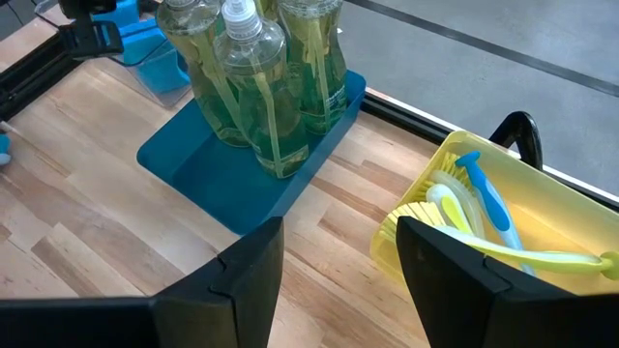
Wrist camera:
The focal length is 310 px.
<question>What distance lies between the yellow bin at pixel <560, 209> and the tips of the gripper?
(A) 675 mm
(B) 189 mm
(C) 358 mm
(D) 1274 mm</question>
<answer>(C) 358 mm</answer>
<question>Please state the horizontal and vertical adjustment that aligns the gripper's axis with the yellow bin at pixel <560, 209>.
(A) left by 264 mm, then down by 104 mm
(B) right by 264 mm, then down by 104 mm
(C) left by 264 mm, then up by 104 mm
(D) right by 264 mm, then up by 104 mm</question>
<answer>(B) right by 264 mm, then down by 104 mm</answer>
